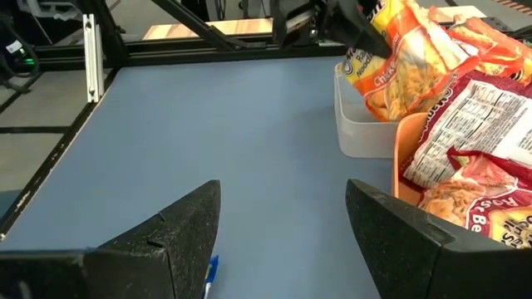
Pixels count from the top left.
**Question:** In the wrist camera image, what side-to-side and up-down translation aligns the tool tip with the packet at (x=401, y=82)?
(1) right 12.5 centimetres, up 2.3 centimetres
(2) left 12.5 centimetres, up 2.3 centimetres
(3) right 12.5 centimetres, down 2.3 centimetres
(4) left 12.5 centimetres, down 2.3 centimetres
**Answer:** (1) right 12.5 centimetres, up 2.3 centimetres

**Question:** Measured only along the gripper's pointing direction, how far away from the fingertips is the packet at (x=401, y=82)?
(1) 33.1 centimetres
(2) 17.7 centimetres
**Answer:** (2) 17.7 centimetres

